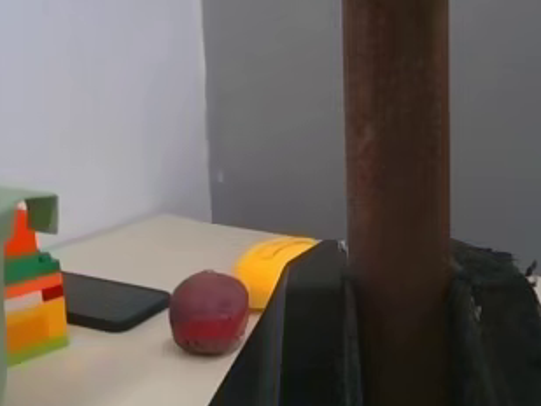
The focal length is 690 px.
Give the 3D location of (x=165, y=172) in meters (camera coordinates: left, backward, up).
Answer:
(0.136, -0.931, 0.041)

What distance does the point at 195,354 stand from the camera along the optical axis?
1.685 feet

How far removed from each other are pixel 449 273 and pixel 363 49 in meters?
0.027

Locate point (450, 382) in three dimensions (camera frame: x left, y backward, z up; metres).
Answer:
(-0.020, -0.076, -0.020)

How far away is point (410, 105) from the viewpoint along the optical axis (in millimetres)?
75

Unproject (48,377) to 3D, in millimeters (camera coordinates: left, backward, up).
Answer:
(151, -488, -119)

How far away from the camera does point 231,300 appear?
0.502 m

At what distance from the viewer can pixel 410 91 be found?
7.5 cm

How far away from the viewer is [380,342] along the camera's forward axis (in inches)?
3.04

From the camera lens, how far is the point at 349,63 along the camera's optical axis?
0.255 ft

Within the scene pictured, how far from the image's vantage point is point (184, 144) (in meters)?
0.958

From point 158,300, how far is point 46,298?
106 mm

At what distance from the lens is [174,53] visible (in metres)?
0.923

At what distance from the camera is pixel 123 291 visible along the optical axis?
2.045ft
